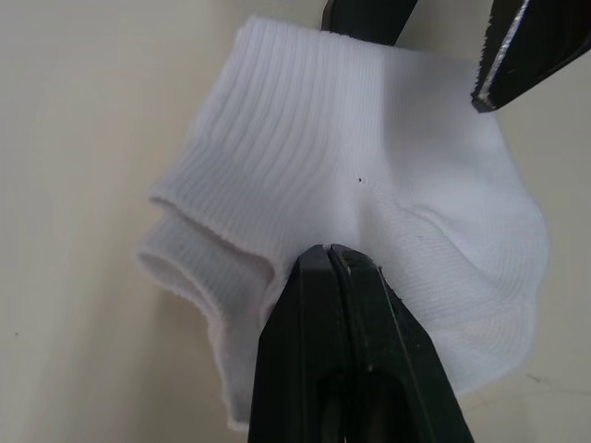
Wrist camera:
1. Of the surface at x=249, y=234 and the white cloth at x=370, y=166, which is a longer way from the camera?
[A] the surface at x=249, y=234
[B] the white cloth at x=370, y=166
B
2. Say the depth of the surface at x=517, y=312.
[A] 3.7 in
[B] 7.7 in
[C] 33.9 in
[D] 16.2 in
A
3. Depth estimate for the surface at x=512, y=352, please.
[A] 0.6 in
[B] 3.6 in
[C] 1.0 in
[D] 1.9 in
B
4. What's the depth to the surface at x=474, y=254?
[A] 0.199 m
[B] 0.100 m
B
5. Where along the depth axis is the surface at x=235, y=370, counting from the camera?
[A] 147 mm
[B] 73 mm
B
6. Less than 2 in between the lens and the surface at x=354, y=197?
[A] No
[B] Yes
A
